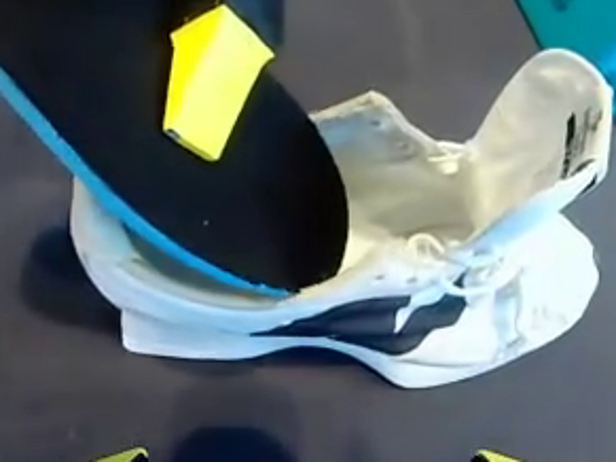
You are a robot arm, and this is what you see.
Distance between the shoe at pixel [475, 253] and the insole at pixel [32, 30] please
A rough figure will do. Approx. 151 mm.
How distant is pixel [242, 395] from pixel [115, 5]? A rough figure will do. Approx. 195 mm.
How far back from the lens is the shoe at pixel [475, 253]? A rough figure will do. Approx. 154 mm.
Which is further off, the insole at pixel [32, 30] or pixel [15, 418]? Pixel [15, 418].
